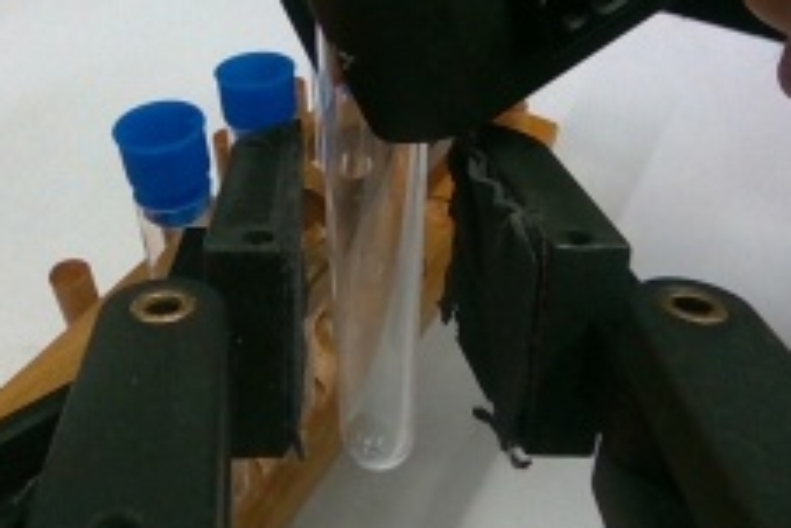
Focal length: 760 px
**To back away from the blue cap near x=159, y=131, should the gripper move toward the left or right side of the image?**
Right

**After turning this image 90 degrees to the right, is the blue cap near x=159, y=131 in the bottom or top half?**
Top

